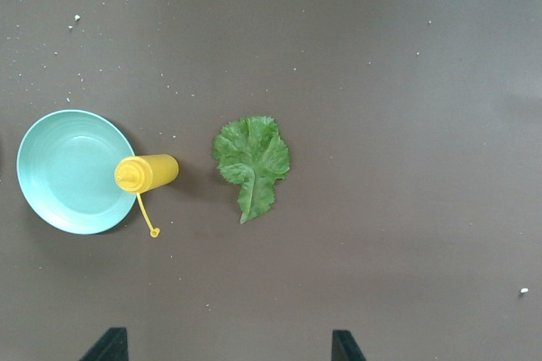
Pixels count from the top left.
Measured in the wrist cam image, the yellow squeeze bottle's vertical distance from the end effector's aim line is 3 in up.
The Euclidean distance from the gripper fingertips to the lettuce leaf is 16 in.
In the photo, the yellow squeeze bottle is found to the left of the gripper.
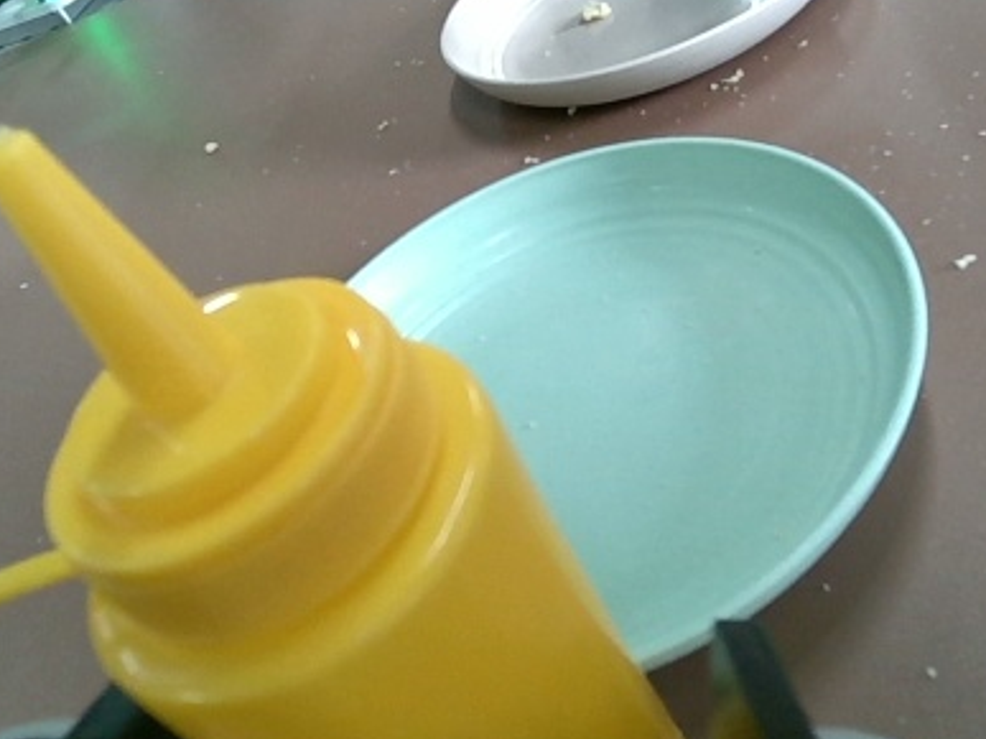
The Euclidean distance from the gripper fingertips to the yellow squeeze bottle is 3 in.
